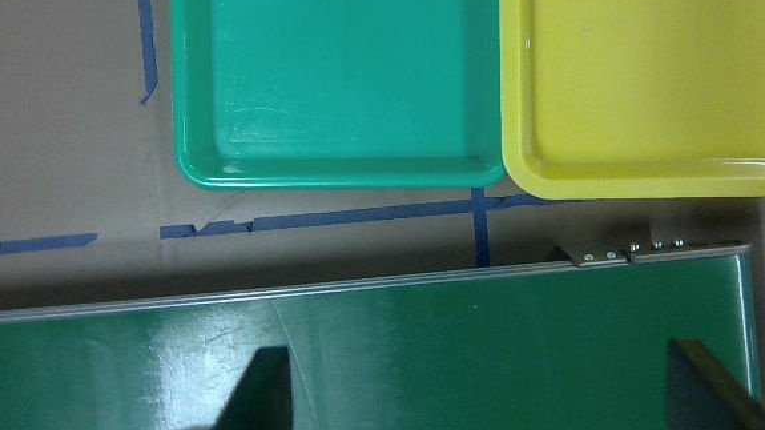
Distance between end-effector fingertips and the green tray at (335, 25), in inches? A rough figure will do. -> Looks like 14 inches.
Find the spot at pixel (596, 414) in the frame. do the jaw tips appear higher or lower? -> In the frame, the jaw tips appear higher than the spot at pixel (596, 414).
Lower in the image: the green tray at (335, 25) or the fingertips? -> In the image, the fingertips appear lower than the green tray at (335, 25).
